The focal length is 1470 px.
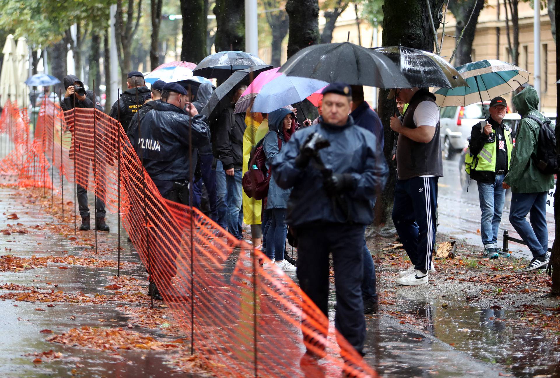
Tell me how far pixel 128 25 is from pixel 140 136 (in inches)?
1086

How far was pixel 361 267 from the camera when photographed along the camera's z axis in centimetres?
930

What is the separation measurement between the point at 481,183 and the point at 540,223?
176 cm

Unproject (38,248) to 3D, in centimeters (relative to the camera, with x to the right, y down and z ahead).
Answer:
(-289, 72, 1767)

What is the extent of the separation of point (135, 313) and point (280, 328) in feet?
4.60

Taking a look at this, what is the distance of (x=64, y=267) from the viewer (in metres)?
15.7

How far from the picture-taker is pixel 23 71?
52.1m

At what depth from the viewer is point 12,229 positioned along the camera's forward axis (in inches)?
790

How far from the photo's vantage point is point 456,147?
49.7 m

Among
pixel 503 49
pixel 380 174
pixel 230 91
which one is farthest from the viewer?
pixel 503 49

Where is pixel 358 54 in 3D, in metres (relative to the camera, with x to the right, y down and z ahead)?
(0.62, -1.06, 11.56)

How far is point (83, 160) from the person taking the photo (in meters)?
20.3

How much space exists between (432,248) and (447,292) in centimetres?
47

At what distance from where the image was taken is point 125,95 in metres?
19.2

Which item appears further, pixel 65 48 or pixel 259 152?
pixel 65 48

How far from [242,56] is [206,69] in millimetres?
829

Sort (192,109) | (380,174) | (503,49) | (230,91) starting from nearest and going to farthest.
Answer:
1. (380,174)
2. (192,109)
3. (230,91)
4. (503,49)

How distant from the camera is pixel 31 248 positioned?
17766mm

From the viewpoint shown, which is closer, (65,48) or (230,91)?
(230,91)

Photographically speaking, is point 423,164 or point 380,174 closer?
point 380,174

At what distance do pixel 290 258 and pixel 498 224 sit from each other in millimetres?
2996

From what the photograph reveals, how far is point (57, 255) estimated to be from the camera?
1695 cm

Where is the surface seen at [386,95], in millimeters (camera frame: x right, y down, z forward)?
(1373, -1211, 19062)
